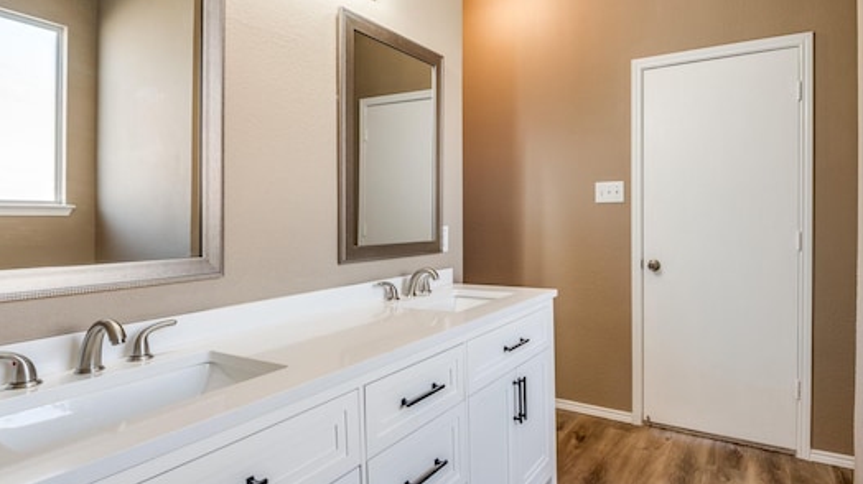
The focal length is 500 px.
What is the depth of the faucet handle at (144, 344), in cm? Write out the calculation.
Edges: (164, 319), (133, 361)
Physical size ≈ 11.6 cm
Apparent size = √((164 - 133)² + (361 - 319)²) = 52 px
Distance = focal length × physical size / apparent size = 500 × 11.6 / 52 = 111.5 cm
